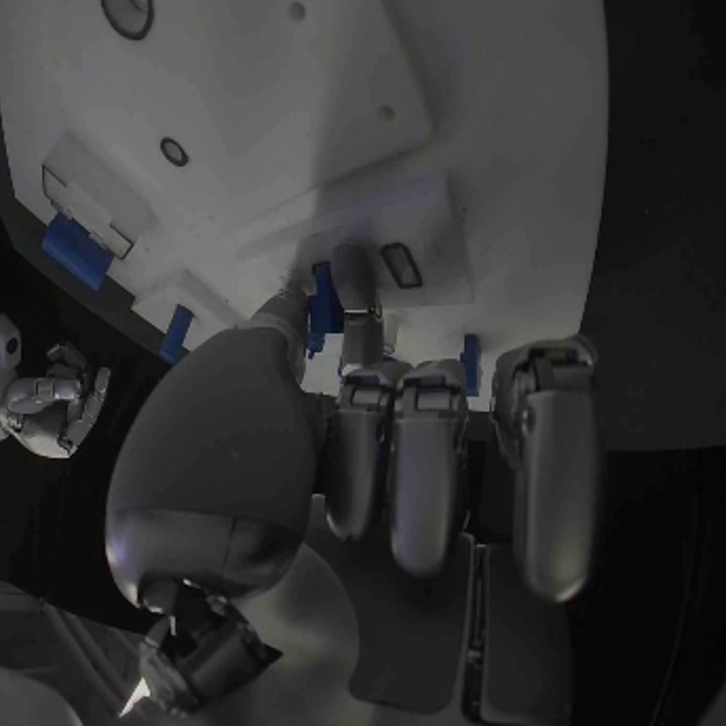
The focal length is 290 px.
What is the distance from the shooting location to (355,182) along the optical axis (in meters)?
0.095

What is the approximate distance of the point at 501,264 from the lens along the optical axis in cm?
11.0

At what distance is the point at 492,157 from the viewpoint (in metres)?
0.075

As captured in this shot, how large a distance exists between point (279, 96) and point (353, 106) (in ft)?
0.070

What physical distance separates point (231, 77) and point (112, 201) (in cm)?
10.9

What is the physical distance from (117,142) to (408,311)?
0.168 m

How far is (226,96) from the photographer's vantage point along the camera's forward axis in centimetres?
6.4

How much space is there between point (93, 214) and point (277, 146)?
5.04 inches

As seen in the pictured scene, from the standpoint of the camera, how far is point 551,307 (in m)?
0.121

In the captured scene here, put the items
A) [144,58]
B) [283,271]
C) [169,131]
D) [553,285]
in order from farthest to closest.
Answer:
1. [283,271]
2. [553,285]
3. [169,131]
4. [144,58]

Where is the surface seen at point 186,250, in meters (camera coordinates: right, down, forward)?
(-0.111, -0.057, 0.154)

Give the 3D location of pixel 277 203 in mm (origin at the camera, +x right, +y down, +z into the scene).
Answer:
(-32, -49, 100)

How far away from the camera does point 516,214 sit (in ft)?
0.291

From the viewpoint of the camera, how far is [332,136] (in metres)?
0.073

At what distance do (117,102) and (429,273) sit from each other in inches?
5.39

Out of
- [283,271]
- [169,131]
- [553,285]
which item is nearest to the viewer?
[169,131]

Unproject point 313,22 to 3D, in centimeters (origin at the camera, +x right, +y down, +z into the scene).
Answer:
(-0.9, -6.3, 4.7)

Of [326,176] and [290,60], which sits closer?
[290,60]

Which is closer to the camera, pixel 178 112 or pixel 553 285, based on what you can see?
pixel 178 112

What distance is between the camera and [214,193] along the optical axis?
0.326ft

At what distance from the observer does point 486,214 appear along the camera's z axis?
9.3 centimetres

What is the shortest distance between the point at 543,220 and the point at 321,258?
0.090 m

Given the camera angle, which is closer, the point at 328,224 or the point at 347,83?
the point at 347,83
